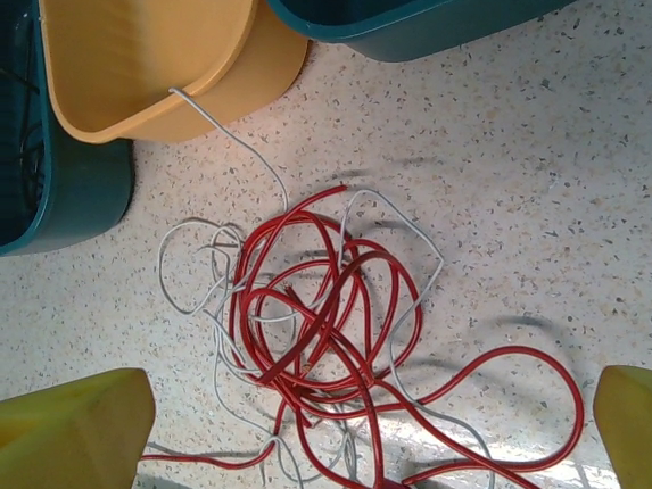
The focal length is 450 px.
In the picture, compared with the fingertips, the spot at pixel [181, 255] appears higher.
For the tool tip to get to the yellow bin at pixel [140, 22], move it 16.6 cm to the left, 6.3 cm up and 28.3 cm forward.
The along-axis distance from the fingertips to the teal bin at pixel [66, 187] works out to 18.6 cm.
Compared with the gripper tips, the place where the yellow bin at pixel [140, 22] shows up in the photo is higher.
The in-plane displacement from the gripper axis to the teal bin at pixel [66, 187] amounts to 18.7 cm to the left and 2.7 cm down.
